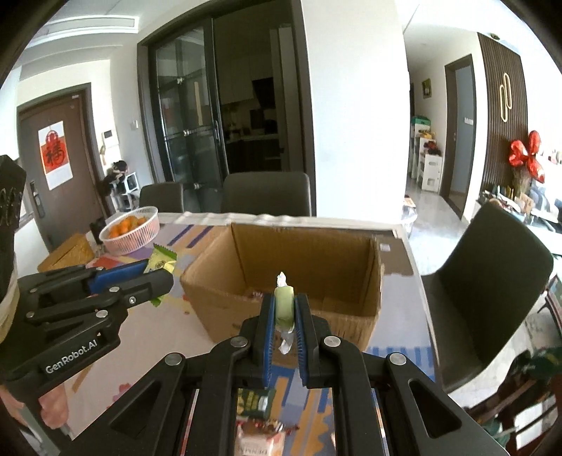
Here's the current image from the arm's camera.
1. Looking at this photo, what's the depth of the green packet at (160, 261) (cm)? No need to be exact. Leave out the unit.
13
2. the depth at the box at (218, 281) (cm)? No need to be exact. Leave out the unit.
33
3. Is it the small pale-green wrapped sweet at (283, 302) or the point at (253, 322) that's closer to the camera?
point at (253, 322)
4. camera to the point at (182, 291) distance pls
Use cm. No need to be exact. Leave out the unit.
44
